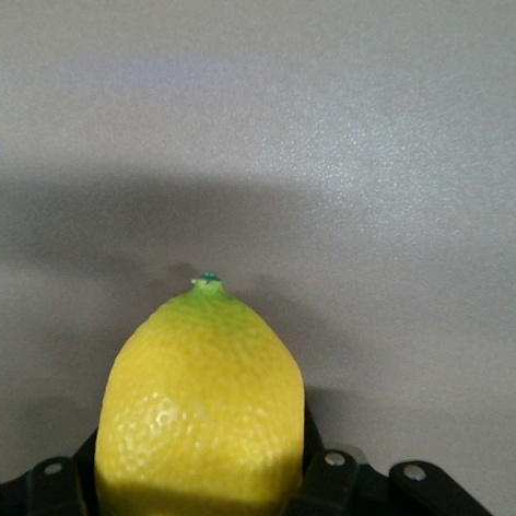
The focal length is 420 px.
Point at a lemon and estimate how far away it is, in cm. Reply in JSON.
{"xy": [200, 442], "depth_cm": 9.7}
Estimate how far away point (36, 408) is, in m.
0.156
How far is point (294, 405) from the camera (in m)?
0.114
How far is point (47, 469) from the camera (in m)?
0.111
